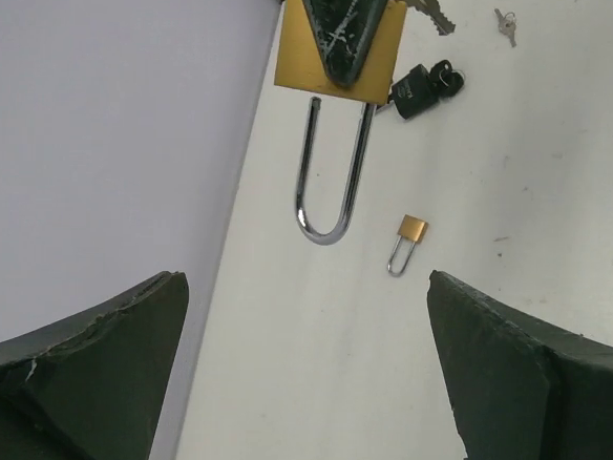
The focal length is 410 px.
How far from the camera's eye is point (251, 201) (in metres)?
0.72

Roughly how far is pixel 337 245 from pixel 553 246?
0.857 feet

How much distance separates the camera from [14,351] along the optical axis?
2.98 inches

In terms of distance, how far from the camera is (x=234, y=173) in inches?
30.72

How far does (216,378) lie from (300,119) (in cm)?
44.5

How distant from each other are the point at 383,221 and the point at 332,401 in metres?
0.23

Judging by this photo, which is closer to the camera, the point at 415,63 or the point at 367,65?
the point at 367,65

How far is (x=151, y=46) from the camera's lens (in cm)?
66.6

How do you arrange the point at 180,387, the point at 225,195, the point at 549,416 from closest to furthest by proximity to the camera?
the point at 549,416, the point at 180,387, the point at 225,195

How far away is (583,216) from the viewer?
0.38 m

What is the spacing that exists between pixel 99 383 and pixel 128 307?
0.070 feet

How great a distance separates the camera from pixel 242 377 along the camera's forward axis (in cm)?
61.6

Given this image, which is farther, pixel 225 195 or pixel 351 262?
pixel 225 195

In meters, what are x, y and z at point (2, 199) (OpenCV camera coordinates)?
(-0.394, -0.040, 0.526)

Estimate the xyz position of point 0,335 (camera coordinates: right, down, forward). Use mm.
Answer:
(-392, 135, 519)

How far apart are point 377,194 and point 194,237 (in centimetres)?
34.5

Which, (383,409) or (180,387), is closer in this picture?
(383,409)

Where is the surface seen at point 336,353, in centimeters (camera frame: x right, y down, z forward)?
(3.8, 15.5, 51.8)

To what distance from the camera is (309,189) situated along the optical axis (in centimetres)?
63.1

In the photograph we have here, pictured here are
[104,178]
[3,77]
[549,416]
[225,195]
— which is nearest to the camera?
[549,416]

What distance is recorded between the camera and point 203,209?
0.73 m

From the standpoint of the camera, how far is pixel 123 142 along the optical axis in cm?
63.4

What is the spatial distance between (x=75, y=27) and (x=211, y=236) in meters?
0.38
